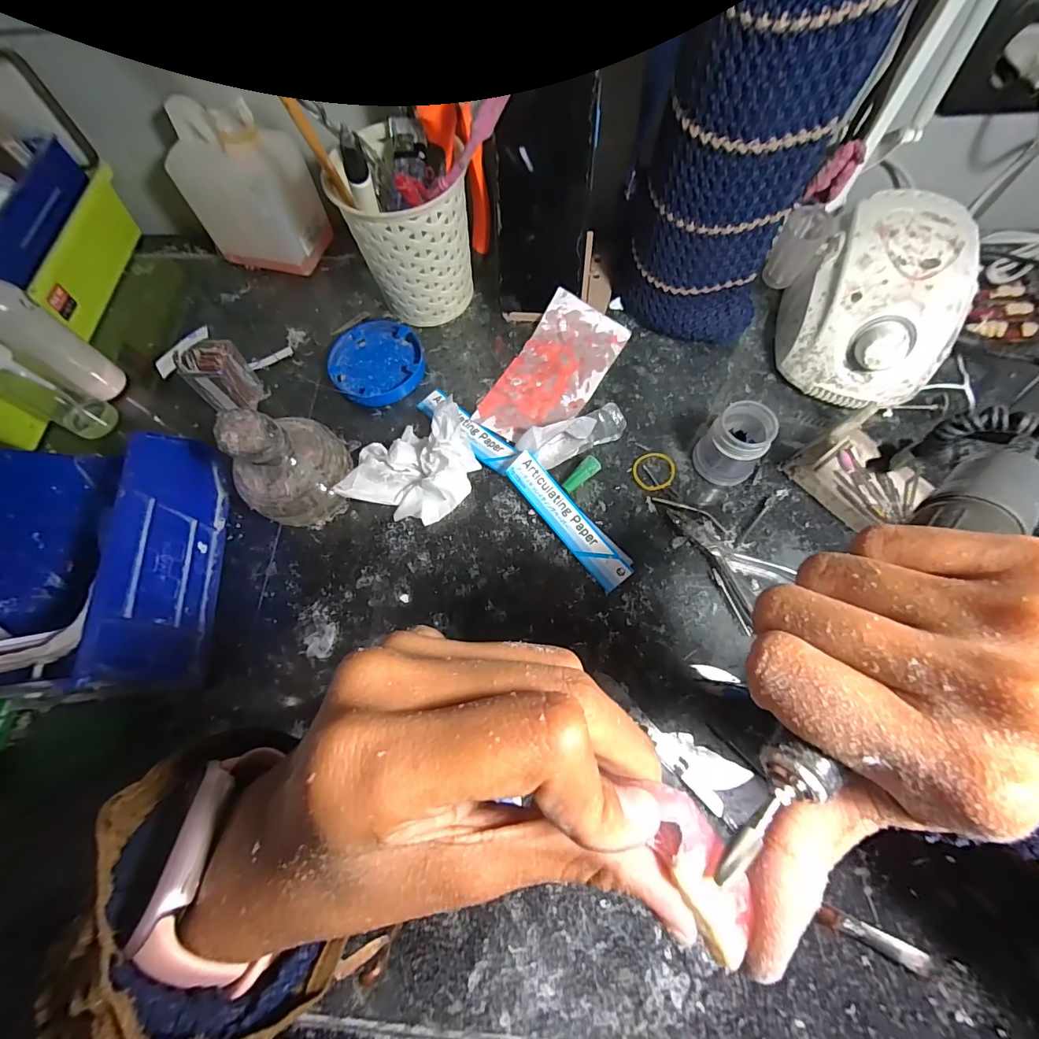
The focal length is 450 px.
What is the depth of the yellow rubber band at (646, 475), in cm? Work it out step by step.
Edges: (630, 472), (676, 472)
Real size ≈ 3.6 cm
Size in pixels = 676 - 630 = 46 px
Depth = focal length * real size / size in pixels = 450 * 3.6 / 46 = 35.2 cm
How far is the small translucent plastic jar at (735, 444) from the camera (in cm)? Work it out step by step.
Edges: (765, 405), (706, 481)
Real size ≈ 6.9 cm
Size in pixels = sqrt((765 - 706)^2 + (481 - 405)^2) = 96 px
Depth = focal length * real size / size in pixels = 450 * 6.9 / 96 = 32.3 cm
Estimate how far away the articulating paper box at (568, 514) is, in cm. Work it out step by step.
Edges: (512, 462), (623, 582)
Real size ≈ 11.8 cm
Size in pixels = sqrt((623 - 512)^2 + (582 - 462)^2) = 163 px
Depth = focal length * real size / size in pixels = 450 * 11.8 / 163 = 32.6 cm
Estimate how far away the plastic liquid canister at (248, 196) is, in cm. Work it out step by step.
Edges: (184, 95), (306, 275)
Real size ≈ 19.3 cm
Size in pixels = sqrt((306 - 184)^2 + (275 - 95)^2) = 217 px
Depth = focal length * real size / size in pixels = 450 * 19.3 / 217 = 40.0 cm
